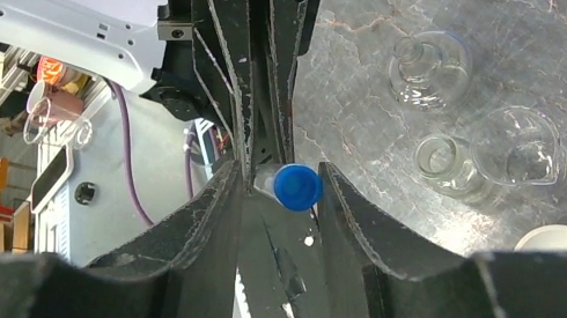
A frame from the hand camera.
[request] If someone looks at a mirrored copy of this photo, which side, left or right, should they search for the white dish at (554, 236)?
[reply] left
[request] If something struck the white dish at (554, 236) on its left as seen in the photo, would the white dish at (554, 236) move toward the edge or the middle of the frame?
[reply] the edge
